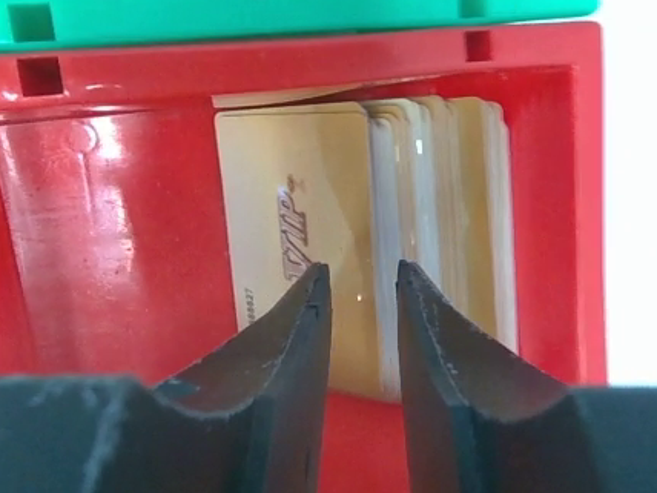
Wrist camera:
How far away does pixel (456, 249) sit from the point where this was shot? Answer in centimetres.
Approx. 17.9 cm
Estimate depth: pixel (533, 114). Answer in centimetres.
Approx. 15.7 cm
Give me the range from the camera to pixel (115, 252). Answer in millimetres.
Approx. 193 mm
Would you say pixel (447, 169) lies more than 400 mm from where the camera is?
Nope
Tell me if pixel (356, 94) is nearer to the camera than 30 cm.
Yep
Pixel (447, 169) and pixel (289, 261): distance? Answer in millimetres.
Approx. 56 mm
